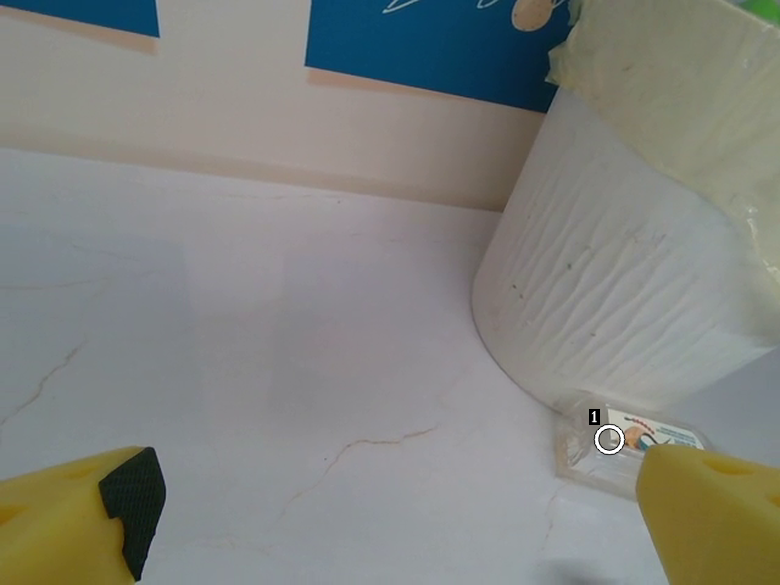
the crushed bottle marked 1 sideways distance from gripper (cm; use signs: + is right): 15.2
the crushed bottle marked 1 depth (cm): 33.7
